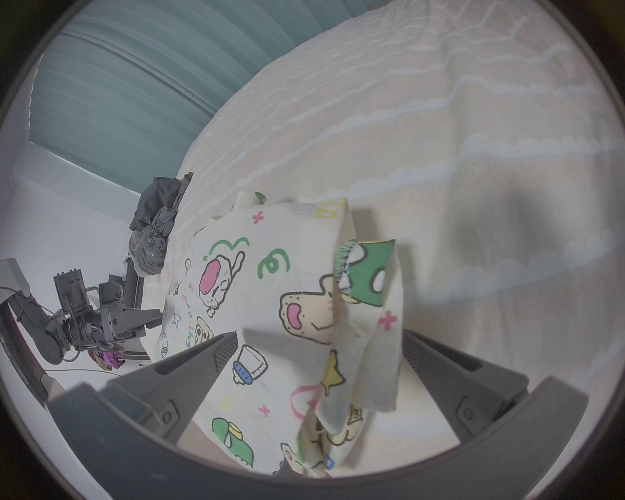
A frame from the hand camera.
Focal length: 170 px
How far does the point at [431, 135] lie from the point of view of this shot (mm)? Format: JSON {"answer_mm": 95}
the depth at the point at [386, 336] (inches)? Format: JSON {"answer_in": 2.5}
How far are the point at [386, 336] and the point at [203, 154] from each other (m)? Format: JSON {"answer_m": 0.766}
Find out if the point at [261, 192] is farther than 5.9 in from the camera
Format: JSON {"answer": true}
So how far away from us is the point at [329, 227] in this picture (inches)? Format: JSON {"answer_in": 3.0}
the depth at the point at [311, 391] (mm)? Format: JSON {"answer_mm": 67}
